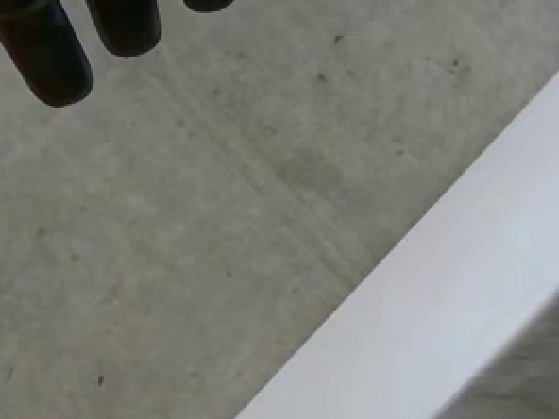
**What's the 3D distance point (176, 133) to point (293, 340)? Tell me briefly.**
Estimated: 19.7cm.

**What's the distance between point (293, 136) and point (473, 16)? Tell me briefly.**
About 21.8cm apart.

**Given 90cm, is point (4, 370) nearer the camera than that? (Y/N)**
Y

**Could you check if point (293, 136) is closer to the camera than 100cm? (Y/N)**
Y

